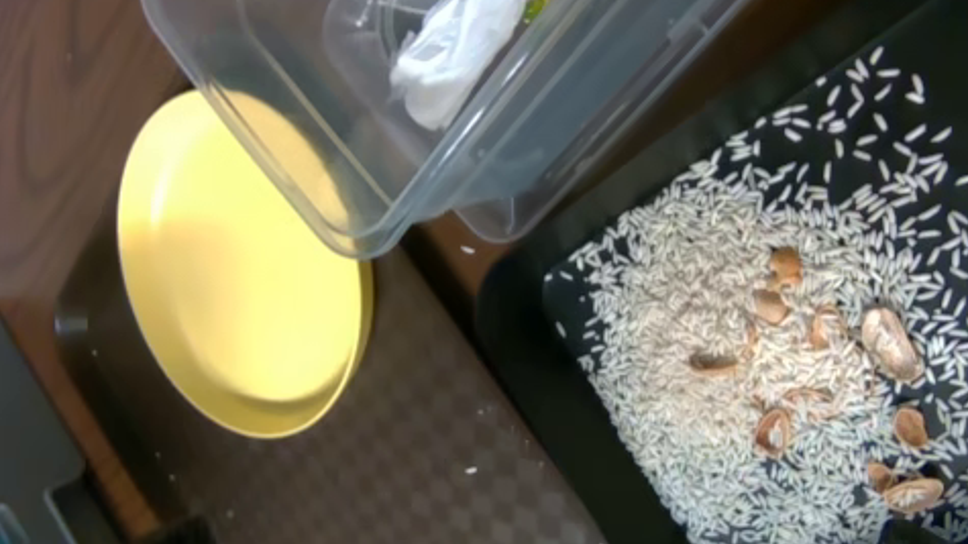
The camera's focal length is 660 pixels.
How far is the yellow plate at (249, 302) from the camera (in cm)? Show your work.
Physical size ≈ 17.4 cm
Edge pixels: (125, 178), (340, 392)
Apparent size = √((340 − 125)² + (392 − 178)²) = 303 px
Distance from the camera = focal length × physical size ÷ apparent size = 660 × 17.4 ÷ 303 = 37.9 cm
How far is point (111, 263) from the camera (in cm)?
42.5
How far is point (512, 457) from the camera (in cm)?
31.7
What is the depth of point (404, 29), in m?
0.286
